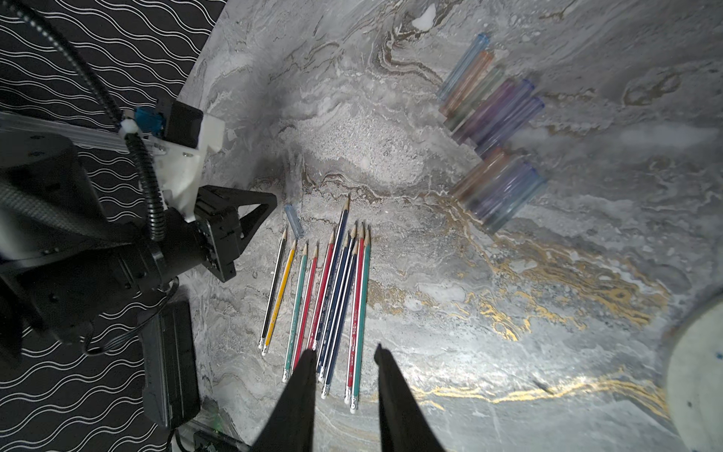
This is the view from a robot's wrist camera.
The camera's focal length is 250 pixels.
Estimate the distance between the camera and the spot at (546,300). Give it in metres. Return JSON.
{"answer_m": 0.168}
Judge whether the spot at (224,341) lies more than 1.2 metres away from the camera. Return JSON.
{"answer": false}
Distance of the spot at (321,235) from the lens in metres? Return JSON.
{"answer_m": 0.303}
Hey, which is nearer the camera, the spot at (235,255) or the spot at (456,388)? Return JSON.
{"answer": "spot at (456,388)"}
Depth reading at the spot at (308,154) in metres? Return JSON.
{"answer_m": 0.318}
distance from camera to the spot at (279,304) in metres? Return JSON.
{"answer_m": 0.354}
